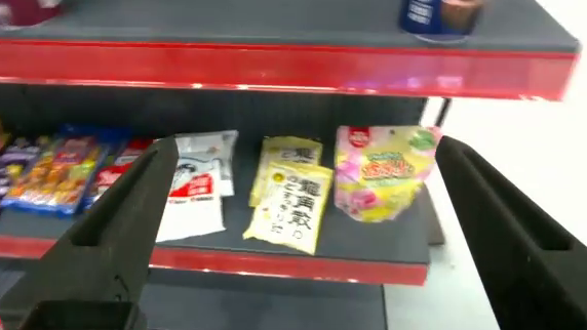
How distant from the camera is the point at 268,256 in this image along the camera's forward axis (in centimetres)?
61.8

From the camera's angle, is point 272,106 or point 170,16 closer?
point 170,16

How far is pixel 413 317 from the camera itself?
1038 millimetres

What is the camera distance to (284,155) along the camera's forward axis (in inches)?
29.29

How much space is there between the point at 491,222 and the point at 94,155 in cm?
81.3

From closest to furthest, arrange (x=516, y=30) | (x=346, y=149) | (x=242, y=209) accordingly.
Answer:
(x=516, y=30), (x=346, y=149), (x=242, y=209)

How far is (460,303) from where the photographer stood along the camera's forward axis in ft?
3.506

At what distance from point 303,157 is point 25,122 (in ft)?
2.360

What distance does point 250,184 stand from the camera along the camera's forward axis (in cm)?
71.4

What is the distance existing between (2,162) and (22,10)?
64.2 cm

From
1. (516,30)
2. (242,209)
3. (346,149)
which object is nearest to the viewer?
(516,30)

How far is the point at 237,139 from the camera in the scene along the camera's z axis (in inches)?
30.92

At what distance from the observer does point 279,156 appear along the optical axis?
741 millimetres

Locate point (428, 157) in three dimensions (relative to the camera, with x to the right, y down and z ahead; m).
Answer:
(0.221, -0.012, 0.559)

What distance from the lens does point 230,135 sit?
2.471ft

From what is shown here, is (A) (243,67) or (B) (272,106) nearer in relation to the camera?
(A) (243,67)

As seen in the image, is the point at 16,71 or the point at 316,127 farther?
the point at 316,127

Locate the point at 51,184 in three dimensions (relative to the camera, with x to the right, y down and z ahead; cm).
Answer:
(-50.5, 4.2, 68.2)

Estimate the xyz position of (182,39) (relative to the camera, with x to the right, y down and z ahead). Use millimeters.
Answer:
(-97, -110, 290)

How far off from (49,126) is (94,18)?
65.5cm

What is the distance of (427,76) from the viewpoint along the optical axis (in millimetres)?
290

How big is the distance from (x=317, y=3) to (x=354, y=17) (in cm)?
5.0

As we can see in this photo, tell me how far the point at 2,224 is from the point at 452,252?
1257 mm
